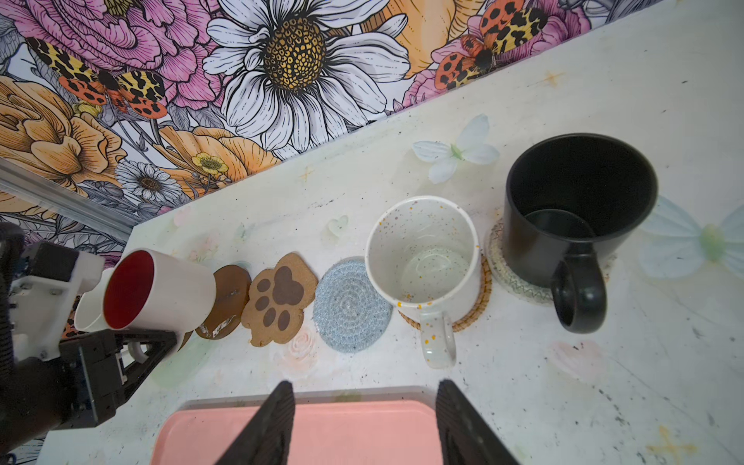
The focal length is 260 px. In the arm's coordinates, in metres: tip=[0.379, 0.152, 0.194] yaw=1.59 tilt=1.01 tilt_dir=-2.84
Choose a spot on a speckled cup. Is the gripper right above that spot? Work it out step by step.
Speckled cup: pixel (422, 262)
Going straight down, the gripper lands at: (444, 392)
Error right in the picture ≈ -0.004 m
Error up in the picture ≈ 0.119 m
Picture right, in the arm's axes = (cos(yaw), sin(yaw)) = (cos(1.59), sin(1.59)) = (-0.019, 1.000)
Picture up, in the arm's axes = (-sin(yaw), cos(yaw)) = (-1.000, -0.019)
Move = error right × picture right + error up × picture up = -0.004 × (-0.019, 1.000) + 0.119 × (-1.000, -0.019) = (-0.119, -0.006) m
Goal = tip + move = (0.379, 0.152) + (-0.119, -0.006) = (0.260, 0.146) m
Distance to move = √((-0.119)² + (-0.006)²) = 0.119 m
Lined up (within 0.02 m)? 0.119 ≥ 0.02, so no
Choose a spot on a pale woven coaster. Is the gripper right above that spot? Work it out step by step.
Pale woven coaster: pixel (531, 293)
Going straight down, the gripper lands at: (444, 392)
Error right in the picture ≈ 0.091 m
Error up in the picture ≈ 0.076 m
Picture right, in the arm's axes = (cos(yaw), sin(yaw)) = (cos(1.59), sin(1.59)) = (-0.019, 1.000)
Picture up, in the arm's axes = (-sin(yaw), cos(yaw)) = (-1.000, -0.019)
Move = error right × picture right + error up × picture up = 0.091 × (-0.019, 1.000) + 0.076 × (-1.000, -0.019) = (-0.078, 0.090) m
Goal = tip + move = (0.379, 0.152) + (-0.078, 0.090) = (0.301, 0.242) m
Distance to move = √((-0.078)² + 0.090²) = 0.119 m
Lined up (within 0.02 m)? 0.119 ≥ 0.02, so no
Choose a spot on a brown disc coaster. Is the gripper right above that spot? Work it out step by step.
Brown disc coaster: pixel (231, 276)
Going straight down, the gripper lands at: (444, 392)
Error right in the picture ≈ -0.308 m
Error up in the picture ≈ 0.155 m
Picture right, in the arm's axes = (cos(yaw), sin(yaw)) = (cos(1.59), sin(1.59)) = (-0.019, 1.000)
Picture up, in the arm's axes = (-sin(yaw), cos(yaw)) = (-1.000, -0.019)
Move = error right × picture right + error up × picture up = -0.308 × (-0.019, 1.000) + 0.155 × (-1.000, -0.019) = (-0.149, -0.311) m
Goal = tip + move = (0.379, 0.152) + (-0.149, -0.311) = (0.230, -0.159) m
Distance to move = √((-0.149)² + (-0.311)²) = 0.345 m
Lined up (within 0.02 m)? 0.345 ≥ 0.02, so no
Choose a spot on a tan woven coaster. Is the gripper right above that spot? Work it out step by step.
Tan woven coaster: pixel (486, 297)
Going straight down, the gripper lands at: (444, 392)
Error right in the picture ≈ 0.053 m
Error up in the picture ≈ 0.077 m
Picture right, in the arm's axes = (cos(yaw), sin(yaw)) = (cos(1.59), sin(1.59)) = (-0.019, 1.000)
Picture up, in the arm's axes = (-sin(yaw), cos(yaw)) = (-1.000, -0.019)
Move = error right × picture right + error up × picture up = 0.053 × (-0.019, 1.000) + 0.077 × (-1.000, -0.019) = (-0.078, 0.052) m
Goal = tip + move = (0.379, 0.152) + (-0.078, 0.052) = (0.301, 0.204) m
Distance to move = √((-0.078)² + 0.052²) = 0.094 m
Lined up (within 0.02 m)? 0.094 ≥ 0.02, so no
